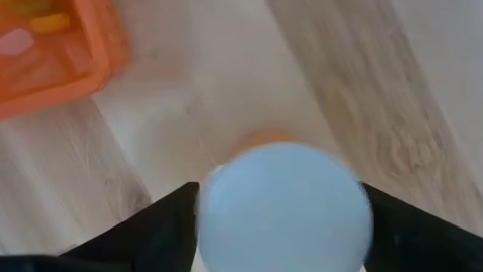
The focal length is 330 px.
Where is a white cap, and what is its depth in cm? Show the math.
Pixel: (282, 225)
Edge pixels: (201, 188), (363, 262)
Span in the image = √((363 − 201)² + (262 − 188)²) = 178 px
Physical span ≈ 4.6 cm
Depth = focal length × physical span / span in the image = 330 × 4.6 / 178 = 8.5 cm
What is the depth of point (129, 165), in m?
0.150
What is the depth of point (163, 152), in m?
0.149
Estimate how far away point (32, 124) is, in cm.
14.8
